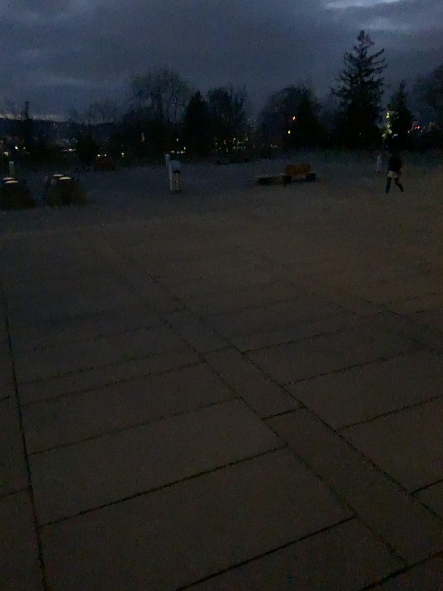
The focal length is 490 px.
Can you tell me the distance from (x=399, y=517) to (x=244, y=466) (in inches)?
38.3

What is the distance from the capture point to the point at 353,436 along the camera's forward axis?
3.50m

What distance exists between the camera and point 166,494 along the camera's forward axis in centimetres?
300

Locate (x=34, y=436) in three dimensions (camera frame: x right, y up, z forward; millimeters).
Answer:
(-1362, -1079, 3602)

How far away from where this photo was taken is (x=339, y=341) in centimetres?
494

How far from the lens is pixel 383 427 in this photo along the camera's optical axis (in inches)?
141

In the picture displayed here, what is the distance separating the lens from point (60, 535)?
107 inches

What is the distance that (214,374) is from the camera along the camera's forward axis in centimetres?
449

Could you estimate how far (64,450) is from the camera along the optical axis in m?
3.43

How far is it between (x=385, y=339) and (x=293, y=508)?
252 centimetres

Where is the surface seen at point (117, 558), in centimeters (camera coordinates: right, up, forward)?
(-54, -141, 257)

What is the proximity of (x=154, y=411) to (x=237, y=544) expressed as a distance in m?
1.47

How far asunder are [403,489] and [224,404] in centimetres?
151

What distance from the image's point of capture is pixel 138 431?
11.9ft

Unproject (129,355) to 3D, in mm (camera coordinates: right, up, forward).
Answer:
(-910, -662, 4898)

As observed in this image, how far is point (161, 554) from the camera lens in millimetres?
2598

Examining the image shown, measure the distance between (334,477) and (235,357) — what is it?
1848mm
